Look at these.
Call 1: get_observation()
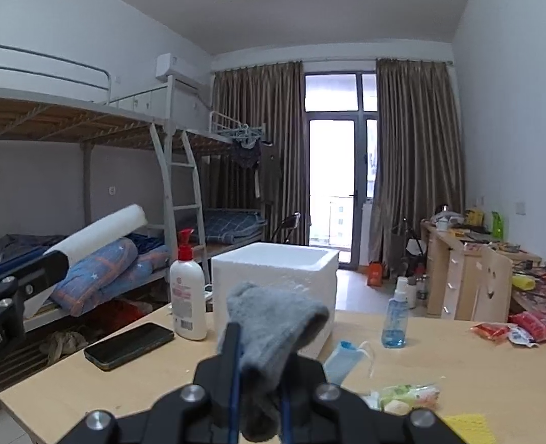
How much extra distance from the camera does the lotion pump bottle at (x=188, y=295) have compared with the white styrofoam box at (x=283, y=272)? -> 7.8 centimetres.
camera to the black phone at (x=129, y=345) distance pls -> 44.9 centimetres.
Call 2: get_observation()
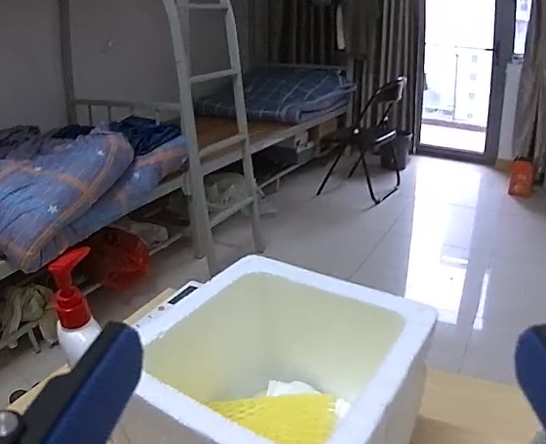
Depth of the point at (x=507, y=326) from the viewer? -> 155.6 centimetres.
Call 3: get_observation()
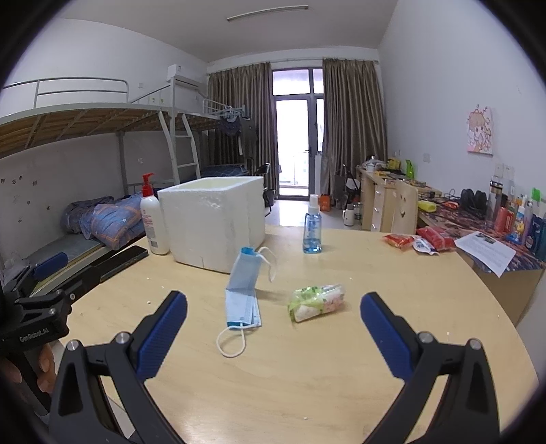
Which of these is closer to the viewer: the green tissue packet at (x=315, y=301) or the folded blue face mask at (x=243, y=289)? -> The green tissue packet.
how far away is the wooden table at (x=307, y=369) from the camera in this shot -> 19.5 centimetres.
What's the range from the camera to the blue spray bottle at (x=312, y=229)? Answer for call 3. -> 43.6 centimetres.
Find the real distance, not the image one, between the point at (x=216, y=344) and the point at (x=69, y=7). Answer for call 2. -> 245.5 centimetres.
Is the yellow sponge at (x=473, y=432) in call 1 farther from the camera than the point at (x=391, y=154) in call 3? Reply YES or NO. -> NO.
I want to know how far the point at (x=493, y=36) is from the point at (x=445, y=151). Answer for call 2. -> 102.3 centimetres.
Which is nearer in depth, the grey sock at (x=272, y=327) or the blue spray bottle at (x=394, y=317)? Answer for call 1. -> The grey sock.
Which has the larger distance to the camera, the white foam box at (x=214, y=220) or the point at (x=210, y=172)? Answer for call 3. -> The point at (x=210, y=172).
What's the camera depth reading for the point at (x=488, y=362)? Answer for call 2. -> 139.9 centimetres.
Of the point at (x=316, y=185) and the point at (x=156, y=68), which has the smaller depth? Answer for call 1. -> The point at (x=156, y=68).
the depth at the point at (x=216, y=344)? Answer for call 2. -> 34.5 centimetres.
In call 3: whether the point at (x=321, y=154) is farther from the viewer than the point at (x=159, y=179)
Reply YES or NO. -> YES.
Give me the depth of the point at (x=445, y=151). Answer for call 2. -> 343.3 centimetres.
